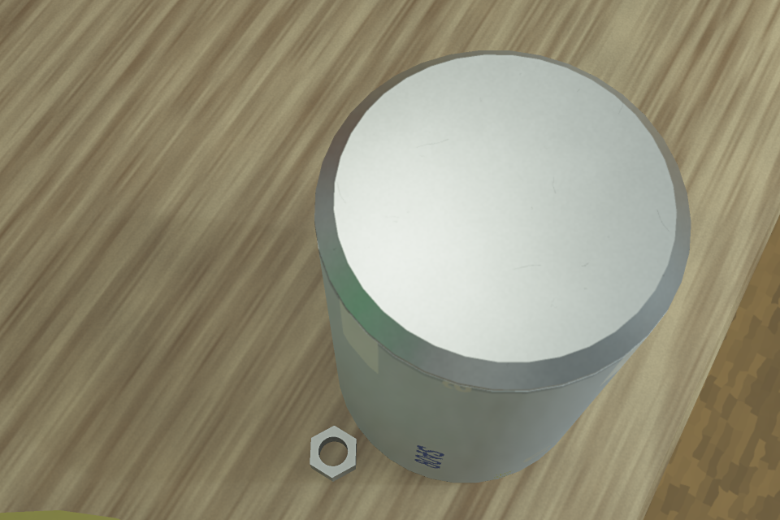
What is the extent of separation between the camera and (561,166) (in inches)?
7.16

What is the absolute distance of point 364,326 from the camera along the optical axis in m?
0.173

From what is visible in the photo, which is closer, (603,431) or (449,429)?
(449,429)

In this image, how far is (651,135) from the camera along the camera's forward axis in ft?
0.606

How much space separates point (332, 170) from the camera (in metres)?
0.182

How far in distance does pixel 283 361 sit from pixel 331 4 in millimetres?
133

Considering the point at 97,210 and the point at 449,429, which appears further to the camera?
the point at 97,210

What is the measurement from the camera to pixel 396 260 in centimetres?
17.4

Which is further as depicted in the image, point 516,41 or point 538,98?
point 516,41

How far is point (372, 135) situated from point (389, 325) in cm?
4.0

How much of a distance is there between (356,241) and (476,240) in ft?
0.075

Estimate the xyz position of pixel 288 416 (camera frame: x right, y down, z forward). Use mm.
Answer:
(-30, 46, 274)

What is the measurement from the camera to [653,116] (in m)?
0.315

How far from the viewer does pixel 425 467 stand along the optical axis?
25.1 centimetres

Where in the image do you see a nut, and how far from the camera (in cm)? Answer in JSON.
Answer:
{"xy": [326, 439], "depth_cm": 26.5}

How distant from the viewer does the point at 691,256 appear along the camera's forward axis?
29.5 centimetres

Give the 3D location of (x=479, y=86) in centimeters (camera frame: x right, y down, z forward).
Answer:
(1.8, -3.5, 18.9)

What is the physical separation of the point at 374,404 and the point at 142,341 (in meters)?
0.096
